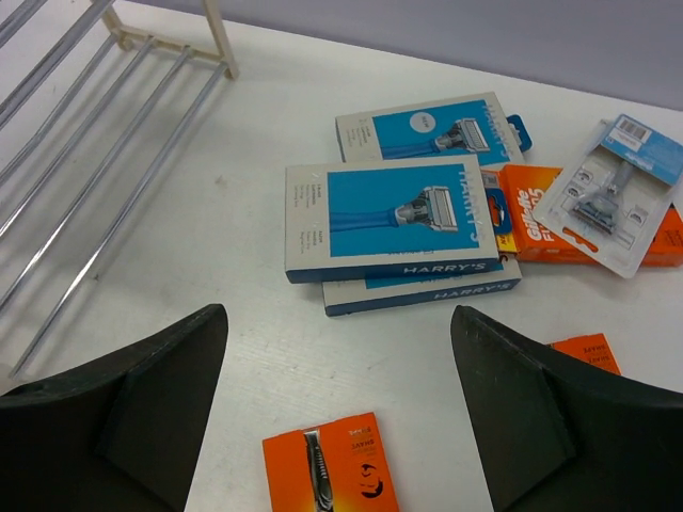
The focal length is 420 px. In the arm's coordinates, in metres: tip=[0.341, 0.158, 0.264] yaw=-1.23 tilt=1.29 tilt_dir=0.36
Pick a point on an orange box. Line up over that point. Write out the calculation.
Orange box: at (326, 468)
Where the gripper would land: (354, 392)
Error right in the image ≈ -0.024 m
Error up in the image ≈ -0.064 m
Image right, in the arm's axes = (cos(yaw), sin(yaw)) = (cos(-1.23), sin(-1.23)) = (0.334, -0.942)
Image up, in the arm's axes = (-sin(yaw), cos(yaw)) = (0.942, 0.334)
Move = error right × image right + error up × image up = -0.024 × (0.334, -0.942) + (-0.064) × (0.942, 0.334) = (-0.068, 0.001) m
New position = tip + move = (0.341, 0.158) + (-0.068, 0.001) = (0.273, 0.159) m
Length of the move = √((-0.068)² + 0.001²) = 0.068 m
Lined up to begin with (within 0.02 m)? 0.068 ≥ 0.02, so no
